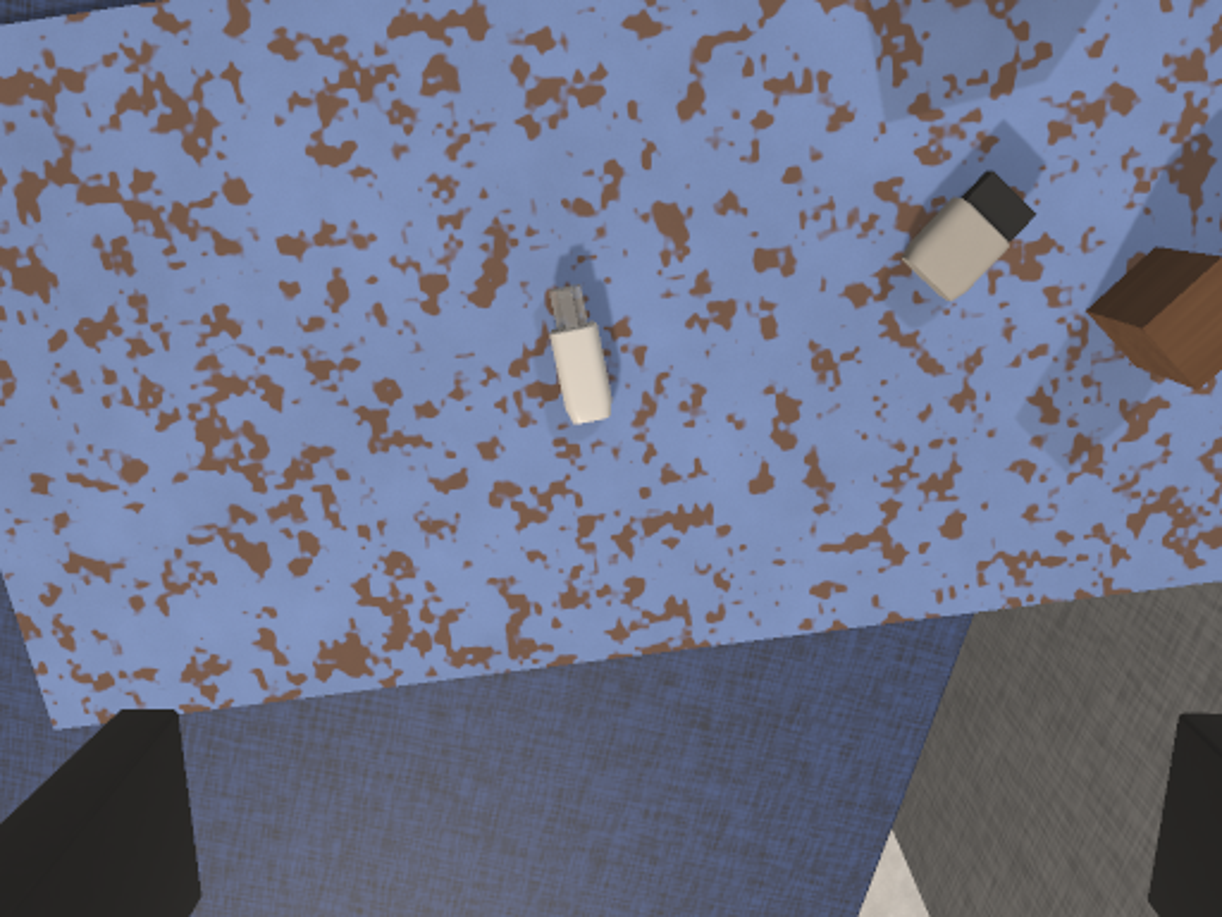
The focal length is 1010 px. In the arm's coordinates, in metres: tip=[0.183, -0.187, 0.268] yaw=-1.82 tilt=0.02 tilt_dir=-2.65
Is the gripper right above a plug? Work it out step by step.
Plug: at (578, 357)
Going straight down, the gripper lands at: (622, 315)
Gap right in the picture ≈ -0.017 m
Gap up in the picture ≈ -0.015 m
Picture right, in the arm's axes = (cos(yaw), sin(yaw)) = (cos(-1.82), sin(-1.82)) = (-0.247, -0.969)
Picture up, in the arm's axes = (-sin(yaw), cos(yaw)) = (0.969, -0.247)
Move = gap right × picture right + gap up × picture up = -0.017 × (-0.247, -0.969) + (-0.015) × (0.969, -0.247) = (-0.010, 0.020) m
Target = tip + move = (0.183, -0.187) + (-0.010, 0.020) = (0.173, -0.167) m
Length of the move = √((-0.010)² + 0.020²) = 0.022 m
Lined up (within 0.02 m)? 0.022 ≥ 0.02, so no
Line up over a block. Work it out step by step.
Block: at (1168, 316)
Going straight down, the gripper lands at: (622, 315)
Gap right in the picture ≈ 0.186 m
Gap up in the picture ≈ 0.006 m
Picture right, in the arm's axes = (cos(yaw), sin(yaw)) = (cos(-1.82), sin(-1.82)) = (-0.247, -0.969)
Picture up, in the arm's axes = (-sin(yaw), cos(yaw)) = (0.969, -0.247)
Move = gap right × picture right + gap up × picture up = 0.186 × (-0.247, -0.969) + 0.006 × (0.969, -0.247) = (-0.040, -0.182) m
Target = tip + move = (0.183, -0.187) + (-0.040, -0.182) = (0.143, -0.369) m
Length of the move = √((-0.040)² + (-0.182)²) = 0.186 m
Lined up already (within 0.02 m)? 0.186 ≥ 0.02, so no
